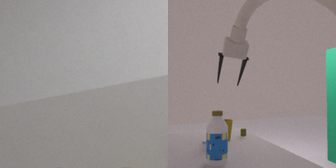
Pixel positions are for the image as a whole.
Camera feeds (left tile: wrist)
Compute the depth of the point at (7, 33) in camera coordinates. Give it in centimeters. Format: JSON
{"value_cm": 191.4}

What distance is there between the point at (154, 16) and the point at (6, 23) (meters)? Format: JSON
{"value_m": 1.512}

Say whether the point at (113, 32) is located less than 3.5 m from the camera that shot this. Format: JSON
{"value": true}

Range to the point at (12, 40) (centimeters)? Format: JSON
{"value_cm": 180.8}

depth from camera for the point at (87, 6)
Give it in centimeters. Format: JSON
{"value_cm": 176.0}

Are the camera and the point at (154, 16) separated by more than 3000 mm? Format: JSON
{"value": false}

